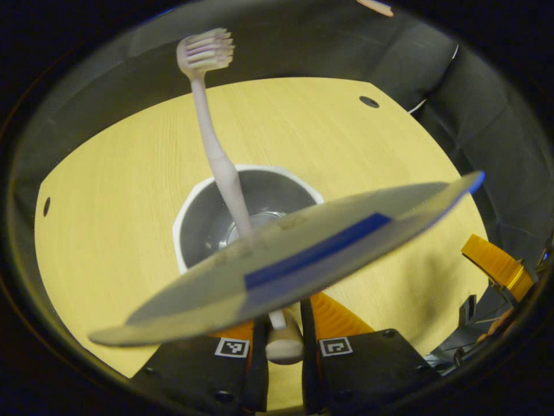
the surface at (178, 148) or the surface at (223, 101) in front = the surface at (178, 148)
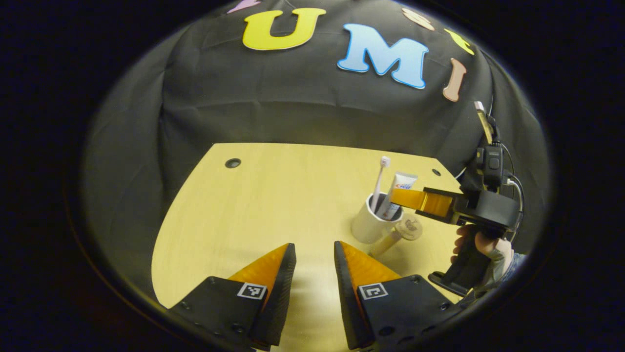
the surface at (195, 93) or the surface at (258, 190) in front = the surface at (258, 190)
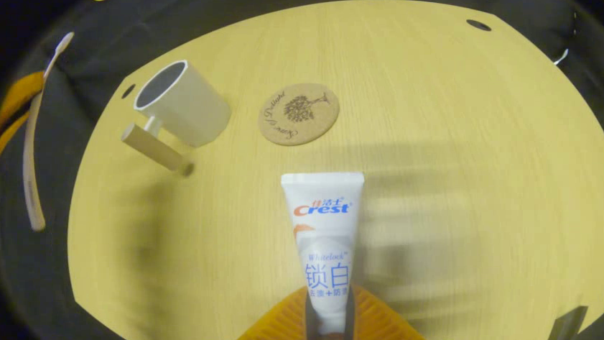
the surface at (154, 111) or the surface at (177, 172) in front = the surface at (154, 111)
